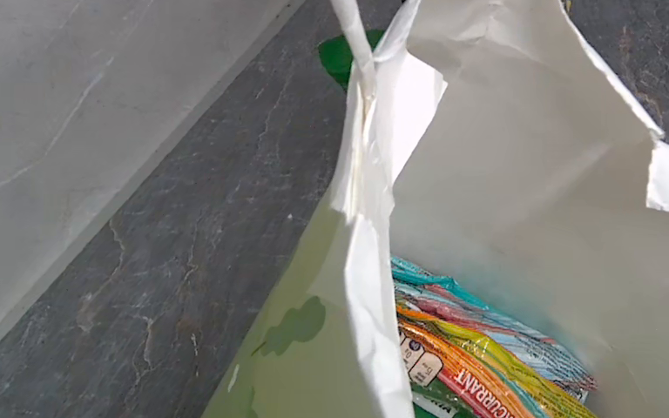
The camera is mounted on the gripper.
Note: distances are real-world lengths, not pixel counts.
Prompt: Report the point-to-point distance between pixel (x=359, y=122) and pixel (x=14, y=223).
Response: about 46.4 cm

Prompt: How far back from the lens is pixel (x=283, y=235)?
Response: about 47.5 cm

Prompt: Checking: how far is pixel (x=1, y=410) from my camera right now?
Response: about 44.9 cm

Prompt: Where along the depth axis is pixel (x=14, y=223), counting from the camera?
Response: about 52.2 cm

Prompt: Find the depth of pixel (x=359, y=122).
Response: about 13.5 cm

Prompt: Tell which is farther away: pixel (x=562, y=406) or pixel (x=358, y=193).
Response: pixel (x=562, y=406)

